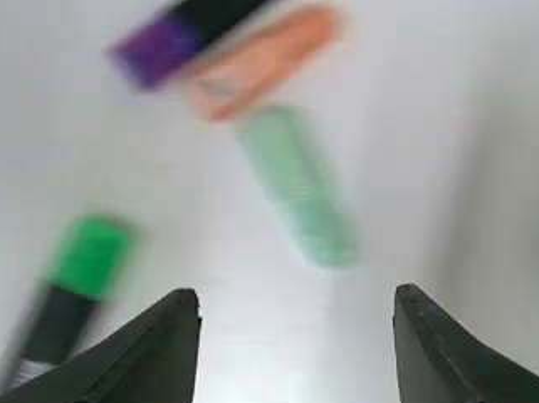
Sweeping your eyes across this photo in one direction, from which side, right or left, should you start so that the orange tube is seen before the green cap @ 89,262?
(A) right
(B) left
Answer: (A)
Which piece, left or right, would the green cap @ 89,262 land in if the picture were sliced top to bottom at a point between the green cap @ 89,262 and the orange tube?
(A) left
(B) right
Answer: (A)
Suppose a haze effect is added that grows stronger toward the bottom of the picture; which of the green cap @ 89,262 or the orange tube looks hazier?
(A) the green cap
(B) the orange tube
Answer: (A)
